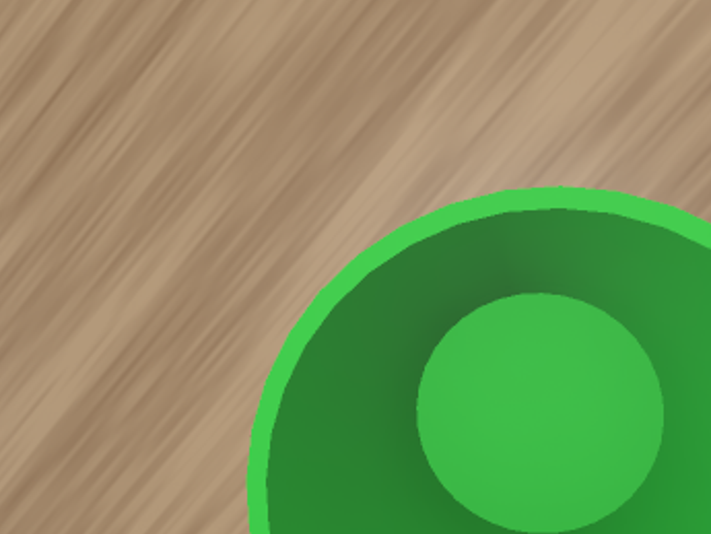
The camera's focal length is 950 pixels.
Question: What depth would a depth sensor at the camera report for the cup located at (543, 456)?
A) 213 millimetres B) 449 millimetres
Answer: A

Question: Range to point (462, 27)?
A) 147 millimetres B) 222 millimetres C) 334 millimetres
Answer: B

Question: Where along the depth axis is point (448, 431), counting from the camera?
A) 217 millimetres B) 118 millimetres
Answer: A

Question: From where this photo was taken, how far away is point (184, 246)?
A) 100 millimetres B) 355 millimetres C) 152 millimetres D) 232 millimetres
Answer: D

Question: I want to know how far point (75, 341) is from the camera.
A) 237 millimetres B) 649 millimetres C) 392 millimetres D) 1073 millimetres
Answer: A

